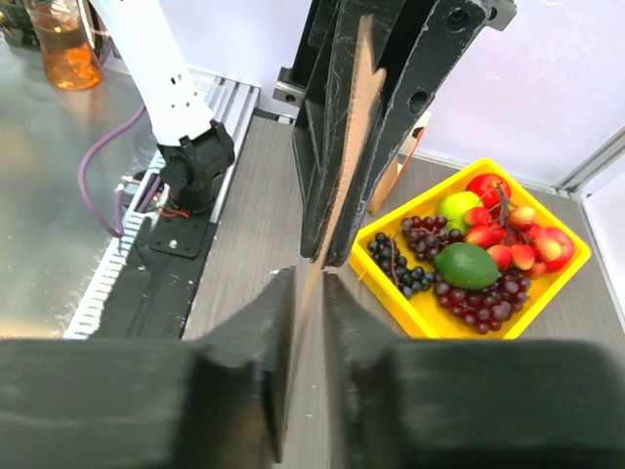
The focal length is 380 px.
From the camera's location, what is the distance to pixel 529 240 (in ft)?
1.918

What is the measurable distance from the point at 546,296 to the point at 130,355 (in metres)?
0.648

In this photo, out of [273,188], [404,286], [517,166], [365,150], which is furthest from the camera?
[517,166]

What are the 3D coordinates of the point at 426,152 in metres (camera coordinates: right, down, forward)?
(0.247, -0.179, 0.840)

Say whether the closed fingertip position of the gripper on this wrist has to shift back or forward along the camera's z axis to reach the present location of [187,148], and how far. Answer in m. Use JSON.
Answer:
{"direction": "forward", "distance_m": 0.302}

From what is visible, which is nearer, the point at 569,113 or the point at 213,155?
the point at 213,155

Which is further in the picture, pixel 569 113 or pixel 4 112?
pixel 569 113

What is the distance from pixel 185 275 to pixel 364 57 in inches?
17.33

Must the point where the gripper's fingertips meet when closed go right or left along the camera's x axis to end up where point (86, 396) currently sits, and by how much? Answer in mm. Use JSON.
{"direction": "left", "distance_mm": 16}

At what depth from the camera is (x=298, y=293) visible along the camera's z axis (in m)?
0.544

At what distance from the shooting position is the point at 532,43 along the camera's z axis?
0.627 metres

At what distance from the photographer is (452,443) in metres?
0.029

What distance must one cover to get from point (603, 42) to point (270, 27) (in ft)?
1.802

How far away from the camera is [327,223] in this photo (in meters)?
0.171

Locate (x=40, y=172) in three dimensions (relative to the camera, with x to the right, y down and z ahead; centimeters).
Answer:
(-40.3, -9.1, 55.8)

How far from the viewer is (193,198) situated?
0.535 meters

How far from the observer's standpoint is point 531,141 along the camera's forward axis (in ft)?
2.600

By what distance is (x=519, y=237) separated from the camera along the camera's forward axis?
1.951 ft

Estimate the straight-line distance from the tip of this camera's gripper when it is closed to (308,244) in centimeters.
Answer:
3.0

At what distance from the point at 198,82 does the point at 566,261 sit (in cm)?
73.0

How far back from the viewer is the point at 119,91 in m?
0.686

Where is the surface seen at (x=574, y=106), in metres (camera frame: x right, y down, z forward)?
(0.490, -0.241, 0.711)

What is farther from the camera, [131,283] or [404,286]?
[404,286]

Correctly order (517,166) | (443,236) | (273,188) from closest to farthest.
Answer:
1. (443,236)
2. (273,188)
3. (517,166)

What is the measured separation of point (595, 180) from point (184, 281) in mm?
848

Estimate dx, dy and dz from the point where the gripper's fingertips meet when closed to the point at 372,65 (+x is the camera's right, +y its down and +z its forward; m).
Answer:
(0.026, -0.084, 0.000)

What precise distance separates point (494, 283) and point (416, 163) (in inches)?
11.54
